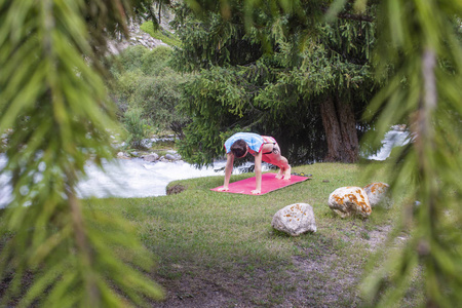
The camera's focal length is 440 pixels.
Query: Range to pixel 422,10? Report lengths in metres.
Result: 1.71 m.
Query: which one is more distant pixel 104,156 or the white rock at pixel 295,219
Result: The white rock at pixel 295,219.
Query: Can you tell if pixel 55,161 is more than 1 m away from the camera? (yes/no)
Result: Yes.
